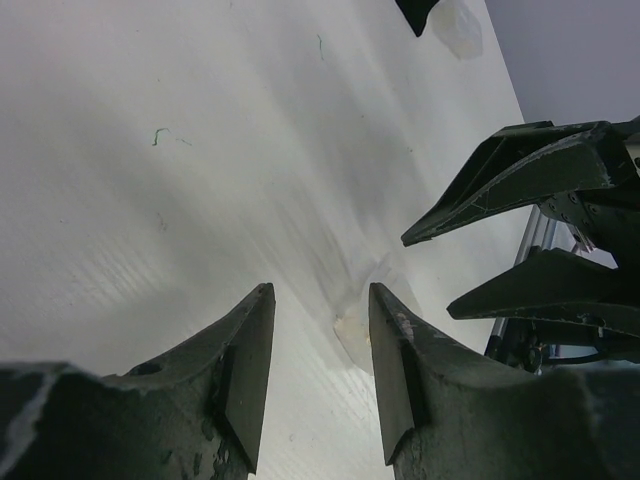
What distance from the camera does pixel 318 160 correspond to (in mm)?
236

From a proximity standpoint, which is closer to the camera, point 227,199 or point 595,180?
point 595,180

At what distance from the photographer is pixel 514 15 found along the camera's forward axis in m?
0.542

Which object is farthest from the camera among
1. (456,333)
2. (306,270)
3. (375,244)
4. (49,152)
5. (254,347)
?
(456,333)

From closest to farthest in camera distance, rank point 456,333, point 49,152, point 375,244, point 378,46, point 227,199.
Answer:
point 49,152
point 227,199
point 375,244
point 378,46
point 456,333

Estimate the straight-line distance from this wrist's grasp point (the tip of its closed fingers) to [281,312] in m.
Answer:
0.060

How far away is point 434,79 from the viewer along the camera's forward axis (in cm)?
36.3

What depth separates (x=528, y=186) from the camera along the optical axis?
168 mm

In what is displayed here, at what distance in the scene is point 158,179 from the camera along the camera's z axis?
16.4 centimetres

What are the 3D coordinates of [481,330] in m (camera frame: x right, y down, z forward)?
(0.149, 0.088, 0.374)

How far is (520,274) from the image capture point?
22.5 cm

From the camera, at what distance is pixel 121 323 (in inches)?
5.78

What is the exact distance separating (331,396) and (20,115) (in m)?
0.192

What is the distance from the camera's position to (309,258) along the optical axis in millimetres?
221

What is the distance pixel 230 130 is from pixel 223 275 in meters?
0.072

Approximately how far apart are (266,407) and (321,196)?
12.0cm

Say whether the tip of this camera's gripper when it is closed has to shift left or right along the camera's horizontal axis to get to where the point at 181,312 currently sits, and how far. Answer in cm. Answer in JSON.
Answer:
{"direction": "left", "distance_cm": 5.9}

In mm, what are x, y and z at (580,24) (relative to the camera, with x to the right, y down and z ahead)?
(338, -286, 513)

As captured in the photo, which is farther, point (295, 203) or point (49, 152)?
point (295, 203)

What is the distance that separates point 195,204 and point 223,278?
0.118 ft

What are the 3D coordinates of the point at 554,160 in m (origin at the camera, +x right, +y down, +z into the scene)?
(0.089, -0.031, 0.151)

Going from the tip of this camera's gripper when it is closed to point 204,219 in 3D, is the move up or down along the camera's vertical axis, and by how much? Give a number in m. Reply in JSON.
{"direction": "up", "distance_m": 0.028}

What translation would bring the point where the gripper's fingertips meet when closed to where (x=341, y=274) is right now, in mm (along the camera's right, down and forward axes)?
(12, 2, 90)

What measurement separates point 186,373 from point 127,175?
11.3 cm

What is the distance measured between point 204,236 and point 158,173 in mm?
33

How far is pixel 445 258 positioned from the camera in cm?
33.7

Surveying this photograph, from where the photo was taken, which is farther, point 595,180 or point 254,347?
point 595,180
